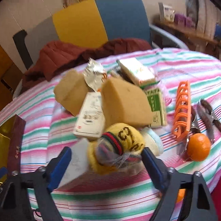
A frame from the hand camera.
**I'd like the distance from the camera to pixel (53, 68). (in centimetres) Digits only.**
35.7

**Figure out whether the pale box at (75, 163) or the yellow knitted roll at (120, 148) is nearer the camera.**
yellow knitted roll

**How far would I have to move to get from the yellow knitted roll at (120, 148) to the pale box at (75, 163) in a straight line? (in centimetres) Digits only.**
7.1

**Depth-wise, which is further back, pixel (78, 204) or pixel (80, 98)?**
pixel (80, 98)

